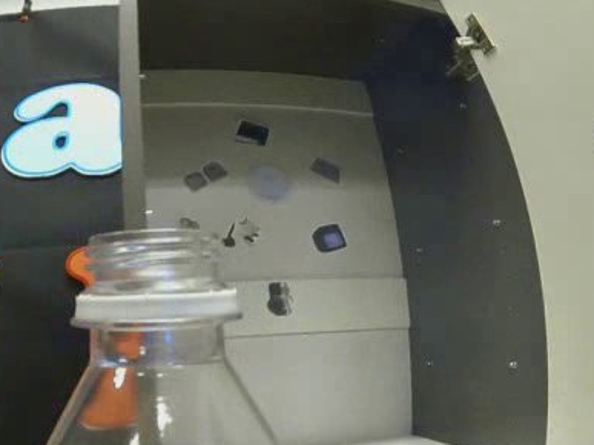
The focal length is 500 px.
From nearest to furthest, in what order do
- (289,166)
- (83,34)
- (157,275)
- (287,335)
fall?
1. (157,275)
2. (287,335)
3. (289,166)
4. (83,34)

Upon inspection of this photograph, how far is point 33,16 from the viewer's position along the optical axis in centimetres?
89.1

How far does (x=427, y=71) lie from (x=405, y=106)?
0.257 ft

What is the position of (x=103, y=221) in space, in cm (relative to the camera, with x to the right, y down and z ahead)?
(-29.3, -1.0, 71.7)

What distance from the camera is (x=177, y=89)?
688 mm

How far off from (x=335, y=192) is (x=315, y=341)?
243 millimetres

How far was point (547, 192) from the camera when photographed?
42.6 cm

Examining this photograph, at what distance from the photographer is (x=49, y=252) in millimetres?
671

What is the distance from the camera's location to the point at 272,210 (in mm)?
664

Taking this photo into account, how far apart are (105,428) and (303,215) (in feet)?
1.964

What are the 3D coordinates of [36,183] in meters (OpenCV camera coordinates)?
(-0.408, -0.093, 0.714)

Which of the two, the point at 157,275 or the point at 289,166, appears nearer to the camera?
the point at 157,275

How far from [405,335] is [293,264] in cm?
18.7

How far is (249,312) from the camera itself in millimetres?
591

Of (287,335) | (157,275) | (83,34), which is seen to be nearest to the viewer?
(157,275)

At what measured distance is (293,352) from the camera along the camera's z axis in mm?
591

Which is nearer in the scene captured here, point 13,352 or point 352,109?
point 13,352

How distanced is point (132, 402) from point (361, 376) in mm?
566

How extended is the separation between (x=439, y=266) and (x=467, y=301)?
7.3 centimetres

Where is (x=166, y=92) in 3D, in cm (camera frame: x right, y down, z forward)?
(-17.4, -22.3, 68.2)

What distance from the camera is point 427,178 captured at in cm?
64.1

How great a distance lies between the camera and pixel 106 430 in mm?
80
